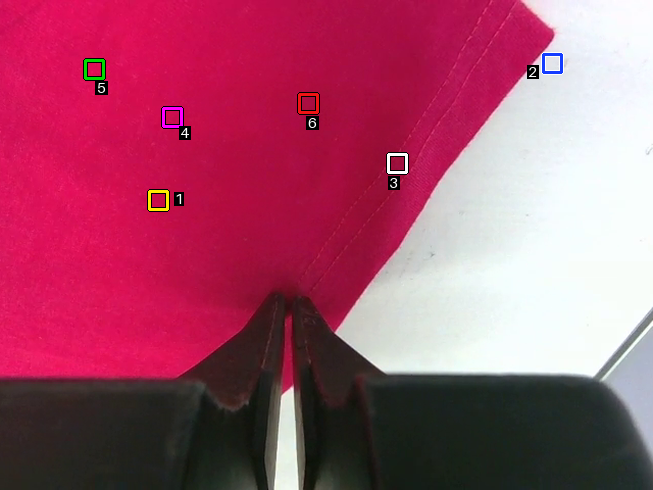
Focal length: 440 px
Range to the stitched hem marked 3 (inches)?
5.3
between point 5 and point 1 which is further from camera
point 1
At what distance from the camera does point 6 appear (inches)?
4.6
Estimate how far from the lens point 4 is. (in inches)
4.4
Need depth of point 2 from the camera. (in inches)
5.0
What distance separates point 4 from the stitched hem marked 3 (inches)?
2.6
